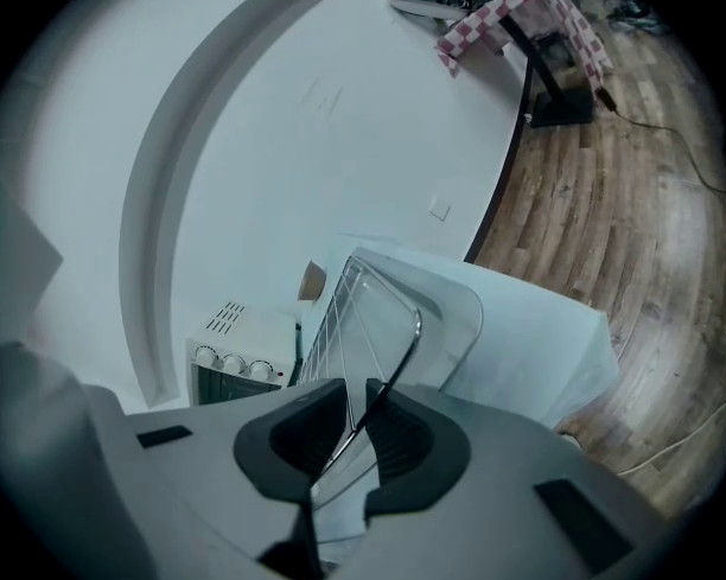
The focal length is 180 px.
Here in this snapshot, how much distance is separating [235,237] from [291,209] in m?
0.218

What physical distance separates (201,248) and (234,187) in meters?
0.243

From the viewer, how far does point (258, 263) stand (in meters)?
0.574

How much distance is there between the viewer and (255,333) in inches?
16.64

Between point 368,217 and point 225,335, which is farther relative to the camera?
point 368,217

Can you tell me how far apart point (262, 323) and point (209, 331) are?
0.158 meters

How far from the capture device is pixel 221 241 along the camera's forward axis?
0.517 meters

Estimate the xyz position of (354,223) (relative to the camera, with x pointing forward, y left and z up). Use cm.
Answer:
(62.3, 3.2, 23.9)

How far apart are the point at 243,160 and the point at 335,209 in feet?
1.186

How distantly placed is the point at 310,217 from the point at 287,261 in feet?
0.566

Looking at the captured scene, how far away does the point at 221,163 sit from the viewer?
433mm

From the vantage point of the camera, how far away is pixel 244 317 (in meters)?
0.476

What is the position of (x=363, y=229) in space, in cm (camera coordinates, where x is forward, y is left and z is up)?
(63.6, -0.2, 22.0)

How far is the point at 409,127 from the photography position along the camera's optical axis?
564 millimetres

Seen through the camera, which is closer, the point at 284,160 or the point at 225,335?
the point at 225,335

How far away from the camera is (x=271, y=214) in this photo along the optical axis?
0.542 meters

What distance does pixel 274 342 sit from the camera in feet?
1.391

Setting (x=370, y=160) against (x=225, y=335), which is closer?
(x=225, y=335)

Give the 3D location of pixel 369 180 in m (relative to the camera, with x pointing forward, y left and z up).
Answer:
(0.592, -0.024, 0.394)

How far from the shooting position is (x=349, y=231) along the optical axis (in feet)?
2.051
